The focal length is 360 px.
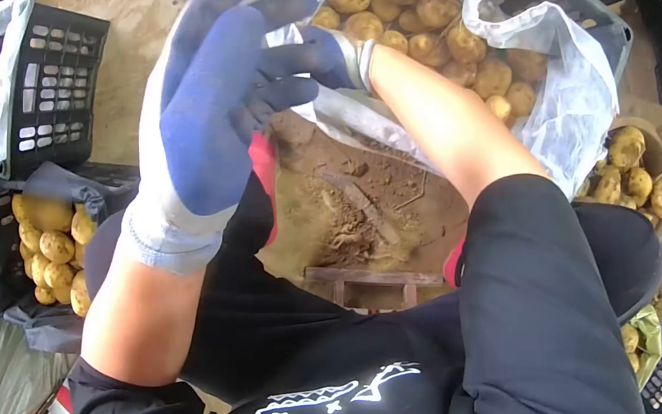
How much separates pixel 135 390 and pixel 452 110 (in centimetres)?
37.4

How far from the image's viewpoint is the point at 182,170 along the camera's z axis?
152mm

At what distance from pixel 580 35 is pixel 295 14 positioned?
0.447m

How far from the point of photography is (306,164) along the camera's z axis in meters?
0.716

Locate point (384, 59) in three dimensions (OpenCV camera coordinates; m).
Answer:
(0.057, -0.163, 0.375)

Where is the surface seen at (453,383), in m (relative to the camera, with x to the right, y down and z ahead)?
(0.088, 0.133, 0.236)

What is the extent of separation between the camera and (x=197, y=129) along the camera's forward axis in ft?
0.472

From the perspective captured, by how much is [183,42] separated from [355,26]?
0.496 meters

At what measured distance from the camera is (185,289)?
0.749 feet

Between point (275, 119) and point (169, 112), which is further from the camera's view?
point (275, 119)

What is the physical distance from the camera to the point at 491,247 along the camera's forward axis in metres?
0.234

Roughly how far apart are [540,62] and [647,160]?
0.368 m

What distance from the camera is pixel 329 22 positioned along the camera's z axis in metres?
0.587

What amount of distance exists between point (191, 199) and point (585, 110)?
48.8 cm

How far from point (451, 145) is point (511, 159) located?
60 millimetres

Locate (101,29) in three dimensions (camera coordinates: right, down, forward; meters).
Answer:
(-0.550, -0.397, 0.643)

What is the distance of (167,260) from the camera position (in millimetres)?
189

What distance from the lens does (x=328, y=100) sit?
42.0 centimetres

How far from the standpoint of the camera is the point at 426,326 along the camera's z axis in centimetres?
42.1
